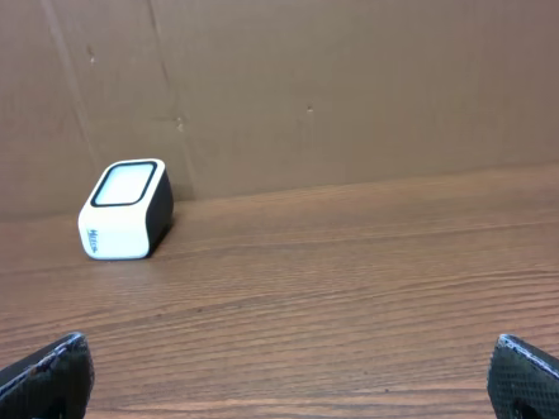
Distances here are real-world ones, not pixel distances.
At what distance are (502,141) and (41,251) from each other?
0.667 m

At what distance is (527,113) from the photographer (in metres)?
0.569

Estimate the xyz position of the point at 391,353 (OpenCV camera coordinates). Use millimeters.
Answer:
(87, 112, 319)

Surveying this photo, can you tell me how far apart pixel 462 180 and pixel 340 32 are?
0.870 feet

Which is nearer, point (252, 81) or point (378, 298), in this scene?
point (378, 298)

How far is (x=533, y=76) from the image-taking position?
548mm

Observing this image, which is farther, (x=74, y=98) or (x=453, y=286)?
(x=74, y=98)

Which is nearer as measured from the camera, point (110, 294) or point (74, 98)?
point (110, 294)

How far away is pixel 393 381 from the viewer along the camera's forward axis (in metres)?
0.296

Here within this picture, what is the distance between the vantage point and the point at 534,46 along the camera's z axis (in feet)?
1.742

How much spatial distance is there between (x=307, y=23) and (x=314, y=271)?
12.86 inches

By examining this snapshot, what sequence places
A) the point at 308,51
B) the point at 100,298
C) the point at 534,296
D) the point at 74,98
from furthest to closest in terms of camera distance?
the point at 74,98 > the point at 308,51 > the point at 100,298 > the point at 534,296

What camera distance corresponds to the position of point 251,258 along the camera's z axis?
47.0 centimetres

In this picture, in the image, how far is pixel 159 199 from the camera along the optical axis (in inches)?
20.81

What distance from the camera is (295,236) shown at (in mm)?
503

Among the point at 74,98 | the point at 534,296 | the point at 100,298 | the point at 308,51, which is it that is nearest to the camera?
the point at 534,296

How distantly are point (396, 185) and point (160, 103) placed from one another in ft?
1.180

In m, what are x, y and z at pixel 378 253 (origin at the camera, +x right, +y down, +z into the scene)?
(0.107, 0.048, 0.444)

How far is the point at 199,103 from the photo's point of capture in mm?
591

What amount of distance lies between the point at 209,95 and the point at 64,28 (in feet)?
0.696

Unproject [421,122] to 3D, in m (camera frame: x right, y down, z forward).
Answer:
(0.204, -0.126, 0.584)

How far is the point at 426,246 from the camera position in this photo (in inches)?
17.45

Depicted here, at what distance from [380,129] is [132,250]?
37.5 centimetres
